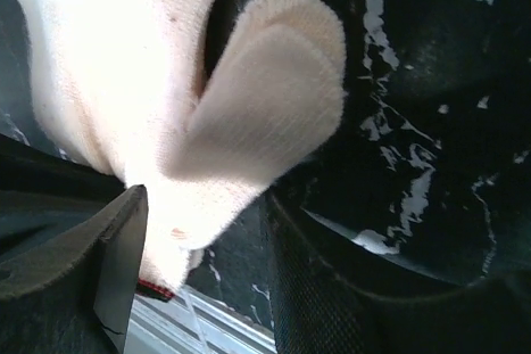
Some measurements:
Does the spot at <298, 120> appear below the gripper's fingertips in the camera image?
No.

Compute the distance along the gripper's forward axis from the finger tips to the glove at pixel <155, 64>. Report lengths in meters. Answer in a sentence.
Only counting the approach direction, the glove at pixel <155, 64> is forward of the fingertip plane by 0.027 meters.

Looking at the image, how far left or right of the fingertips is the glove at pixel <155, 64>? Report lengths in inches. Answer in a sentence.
With respect to the gripper tips, the lateral displacement of the glove at pixel <155, 64> is 0.6 inches left.

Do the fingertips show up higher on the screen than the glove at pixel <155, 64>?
No.

